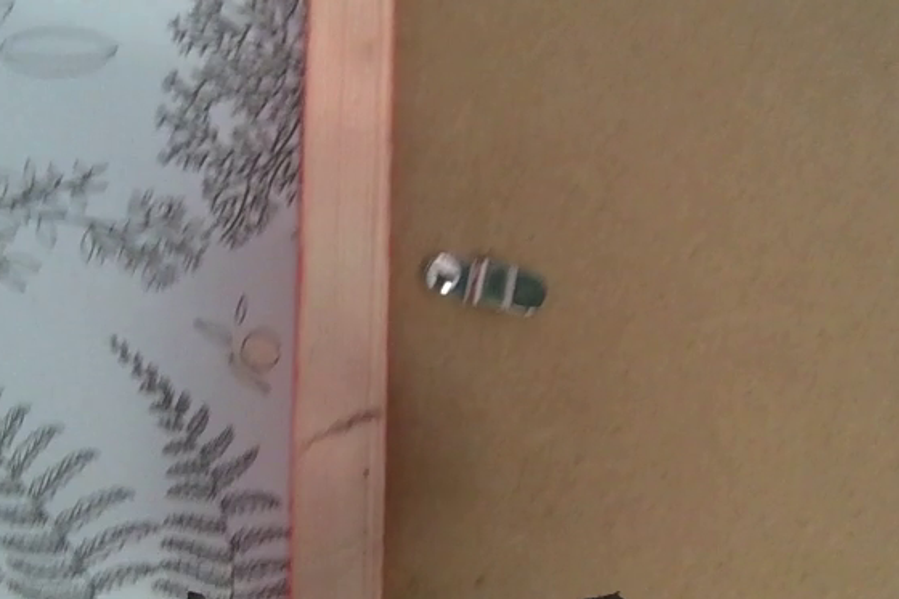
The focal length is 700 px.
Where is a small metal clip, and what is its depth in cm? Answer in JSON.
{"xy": [485, 285], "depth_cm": 13.1}
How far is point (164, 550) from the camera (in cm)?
13.1
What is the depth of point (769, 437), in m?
0.143
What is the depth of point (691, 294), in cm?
14.1
